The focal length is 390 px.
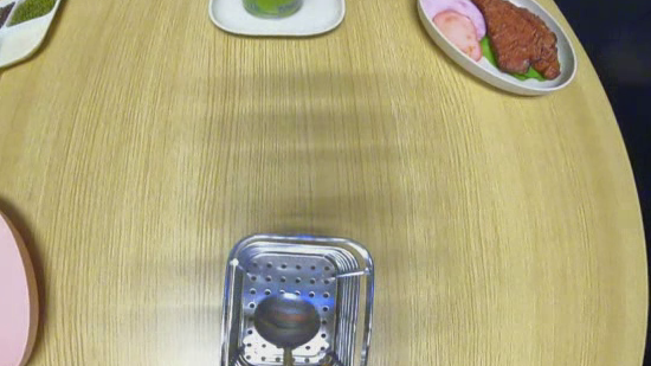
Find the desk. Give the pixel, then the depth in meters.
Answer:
(253, 141), 0.311 meters

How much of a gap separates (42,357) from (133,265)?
0.424ft

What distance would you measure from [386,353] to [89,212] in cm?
26.9

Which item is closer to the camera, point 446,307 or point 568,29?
point 446,307

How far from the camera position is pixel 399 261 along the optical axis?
28.7 cm

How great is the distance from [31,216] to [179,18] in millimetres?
268

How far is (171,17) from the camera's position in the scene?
0.35 m

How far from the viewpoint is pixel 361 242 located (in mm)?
289

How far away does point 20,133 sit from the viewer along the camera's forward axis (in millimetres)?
291

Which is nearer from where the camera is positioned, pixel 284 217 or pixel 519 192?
pixel 284 217

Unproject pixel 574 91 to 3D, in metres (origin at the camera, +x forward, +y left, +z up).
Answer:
(0.374, -0.292, 0.128)

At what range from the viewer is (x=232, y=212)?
11.36 inches

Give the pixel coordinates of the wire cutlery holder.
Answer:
(300, 269)

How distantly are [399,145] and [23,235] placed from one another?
0.34m

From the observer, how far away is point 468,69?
34.3 centimetres

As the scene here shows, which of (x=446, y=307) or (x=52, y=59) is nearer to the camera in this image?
(x=446, y=307)

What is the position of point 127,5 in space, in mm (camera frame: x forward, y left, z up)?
(356, 216, 239)

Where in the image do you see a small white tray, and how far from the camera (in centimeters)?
(324, 5), 36.5 centimeters

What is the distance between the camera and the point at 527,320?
27.9 centimetres

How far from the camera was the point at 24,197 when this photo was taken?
0.27 meters
